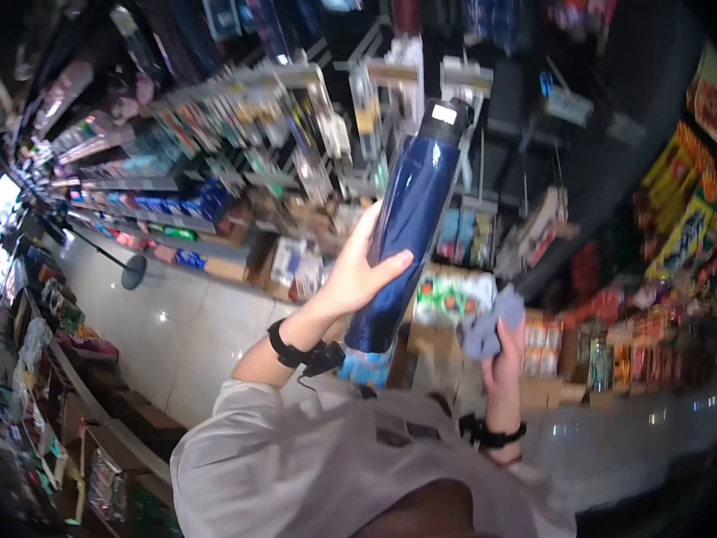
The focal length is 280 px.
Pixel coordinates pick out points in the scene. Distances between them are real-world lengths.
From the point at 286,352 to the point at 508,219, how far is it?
2.738 feet

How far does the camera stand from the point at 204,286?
1.635 m

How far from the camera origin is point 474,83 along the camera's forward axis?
381mm

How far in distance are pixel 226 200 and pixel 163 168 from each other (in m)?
0.334

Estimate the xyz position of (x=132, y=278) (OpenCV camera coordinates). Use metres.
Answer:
(-2.012, 0.105, 1.861)

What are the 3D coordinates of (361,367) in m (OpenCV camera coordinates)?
(0.018, 0.496, 1.341)

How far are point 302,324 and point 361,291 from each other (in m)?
0.089

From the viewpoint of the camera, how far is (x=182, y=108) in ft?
1.784

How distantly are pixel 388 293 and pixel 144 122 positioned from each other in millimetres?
940

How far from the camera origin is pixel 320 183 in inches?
32.35

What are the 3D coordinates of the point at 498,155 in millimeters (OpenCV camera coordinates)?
(469, -371, 776)

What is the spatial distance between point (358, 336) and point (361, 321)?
0.028 meters

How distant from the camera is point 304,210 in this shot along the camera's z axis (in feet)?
3.315

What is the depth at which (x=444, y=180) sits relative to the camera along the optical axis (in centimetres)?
25.3

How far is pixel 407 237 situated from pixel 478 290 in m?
0.188

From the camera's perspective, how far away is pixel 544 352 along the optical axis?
1095 mm

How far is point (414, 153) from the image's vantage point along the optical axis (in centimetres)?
23.9

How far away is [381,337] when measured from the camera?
347 millimetres
